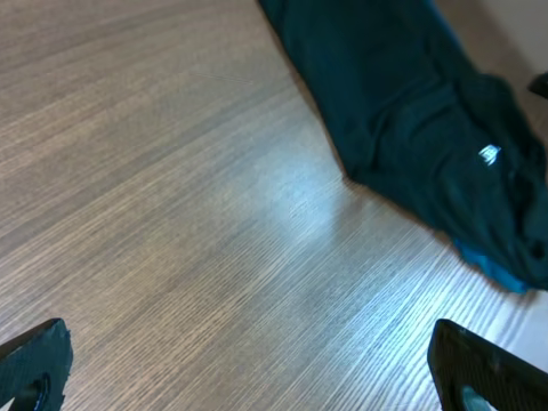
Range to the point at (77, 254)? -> 28.8 cm
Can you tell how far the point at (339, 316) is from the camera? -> 37.5 cm
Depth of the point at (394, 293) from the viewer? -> 41.1 cm
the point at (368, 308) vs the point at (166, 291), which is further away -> the point at (368, 308)
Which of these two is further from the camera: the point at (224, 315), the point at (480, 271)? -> the point at (480, 271)
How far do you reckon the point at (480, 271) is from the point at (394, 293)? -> 14.4 cm
